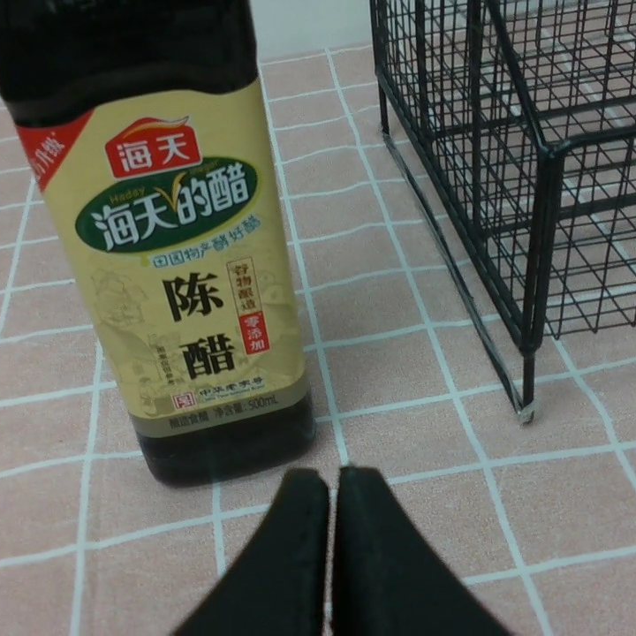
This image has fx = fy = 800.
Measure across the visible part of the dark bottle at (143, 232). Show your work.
Real size ≈ 5.9 cm
Edges: (63, 245), (280, 211)
Apparent size = √((280 - 63)² + (245 - 211)²) = 220 px
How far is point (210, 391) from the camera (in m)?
0.257
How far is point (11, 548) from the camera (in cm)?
27.7
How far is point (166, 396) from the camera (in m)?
0.253
